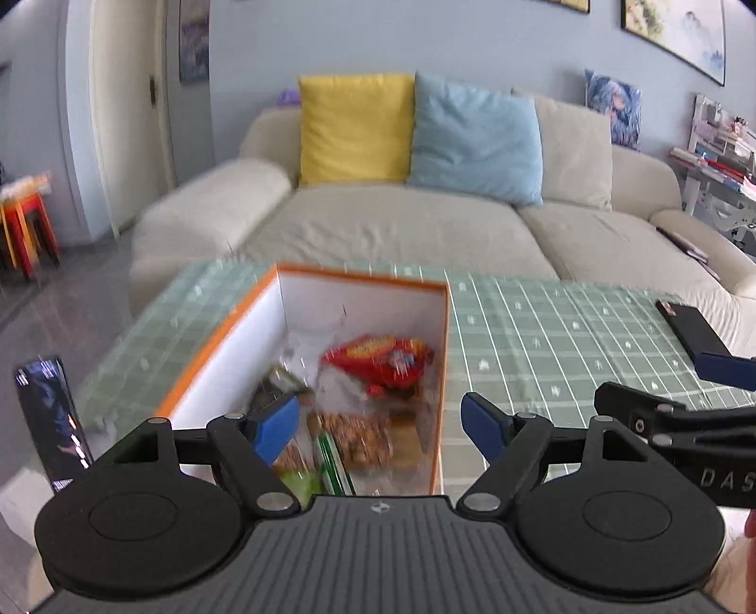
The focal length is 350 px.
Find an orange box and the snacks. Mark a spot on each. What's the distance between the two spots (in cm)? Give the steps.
Orange box: at (222, 350), depth ~ 32.0 cm
Snacks: at (378, 364), depth ~ 35.4 cm
Gap in the image plane ~ 15.3 cm
Depth gap = 35.4 - 32.0 = 3.4 cm
Straight-line distance = sqrt(gap in the image plane**2 + depth gap**2) = sqrt(15.3**2 + 3.4**2) = 15.7 cm
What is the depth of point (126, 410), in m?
0.35
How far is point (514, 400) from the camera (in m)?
0.40
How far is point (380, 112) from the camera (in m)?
1.02
